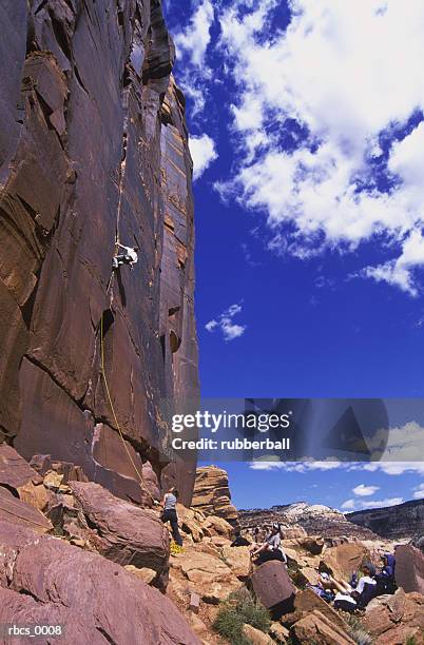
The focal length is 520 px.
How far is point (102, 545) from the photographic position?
826 cm

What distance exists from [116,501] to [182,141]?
2862 centimetres

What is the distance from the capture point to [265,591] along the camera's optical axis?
11469mm

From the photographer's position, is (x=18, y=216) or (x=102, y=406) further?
(x=102, y=406)

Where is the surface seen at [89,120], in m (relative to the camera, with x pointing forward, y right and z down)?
(14.81, -3.49, -5.74)

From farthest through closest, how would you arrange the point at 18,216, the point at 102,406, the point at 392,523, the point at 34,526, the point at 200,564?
the point at 392,523 > the point at 102,406 > the point at 200,564 > the point at 18,216 > the point at 34,526

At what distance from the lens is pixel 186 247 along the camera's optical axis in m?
31.3

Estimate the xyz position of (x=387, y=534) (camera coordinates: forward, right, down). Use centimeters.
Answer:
(6950, 2343, 2836)

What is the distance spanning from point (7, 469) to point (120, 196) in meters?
12.4

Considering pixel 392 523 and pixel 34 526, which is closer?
pixel 34 526

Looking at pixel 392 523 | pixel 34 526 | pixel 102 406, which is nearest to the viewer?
pixel 34 526

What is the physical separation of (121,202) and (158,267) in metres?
6.73

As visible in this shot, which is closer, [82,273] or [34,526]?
[34,526]

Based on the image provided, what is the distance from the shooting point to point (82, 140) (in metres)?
14.2

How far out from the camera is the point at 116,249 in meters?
17.3

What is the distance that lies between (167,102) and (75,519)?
29.4 meters

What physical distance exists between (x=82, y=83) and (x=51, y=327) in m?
7.48

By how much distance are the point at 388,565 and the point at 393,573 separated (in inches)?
10.6

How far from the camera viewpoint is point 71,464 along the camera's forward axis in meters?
11.3

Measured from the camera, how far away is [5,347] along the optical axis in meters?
9.47

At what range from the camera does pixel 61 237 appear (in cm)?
1244

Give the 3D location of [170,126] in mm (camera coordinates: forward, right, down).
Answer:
(32625, -2610, -12255)

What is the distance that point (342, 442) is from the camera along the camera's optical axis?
2856 cm
